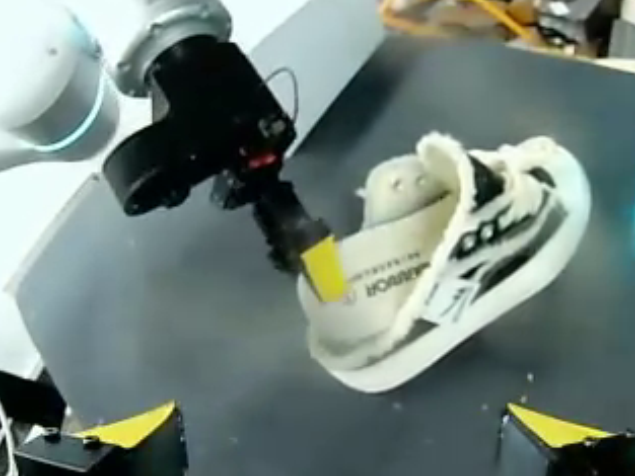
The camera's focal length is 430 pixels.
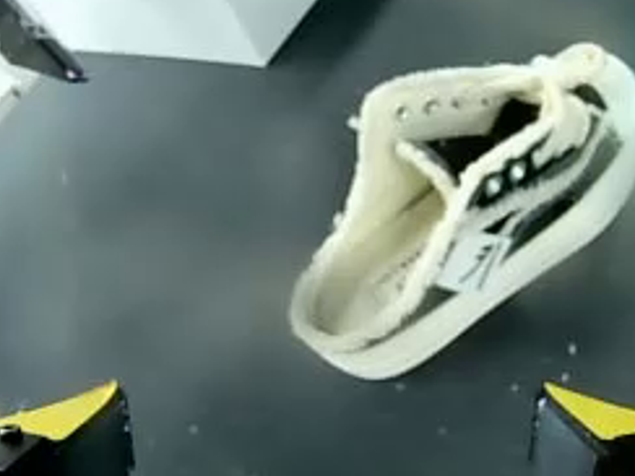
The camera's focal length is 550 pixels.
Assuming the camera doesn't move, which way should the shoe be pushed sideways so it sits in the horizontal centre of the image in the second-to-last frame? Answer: Left.
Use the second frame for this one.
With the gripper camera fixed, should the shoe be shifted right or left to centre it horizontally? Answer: Left.
